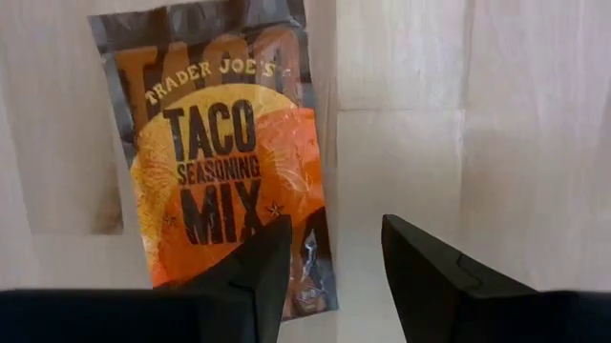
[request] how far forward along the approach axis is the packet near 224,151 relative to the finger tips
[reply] About 1.2cm.
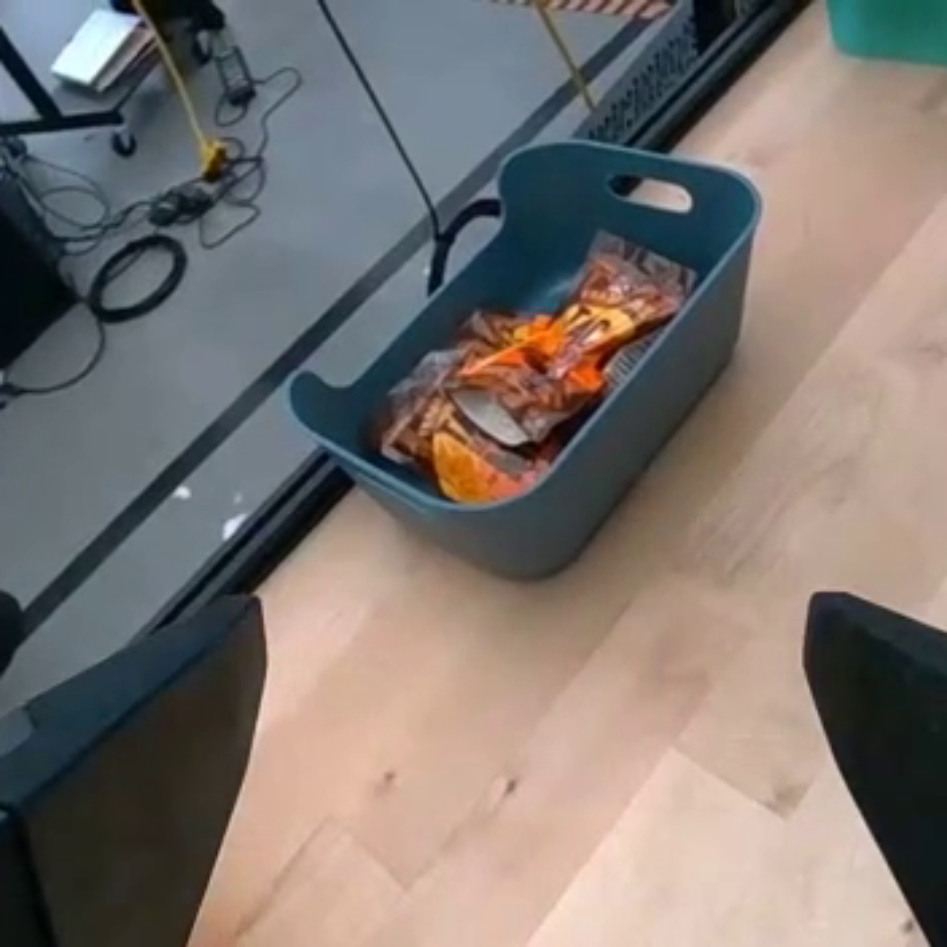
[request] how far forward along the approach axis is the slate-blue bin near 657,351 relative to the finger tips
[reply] About 24.2cm.
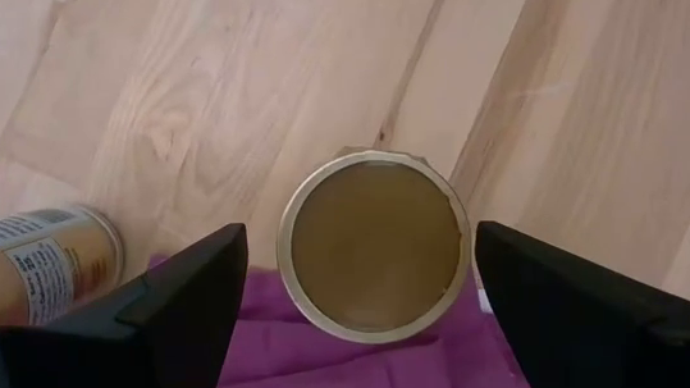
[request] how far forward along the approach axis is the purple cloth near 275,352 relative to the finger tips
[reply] About 6.9cm.
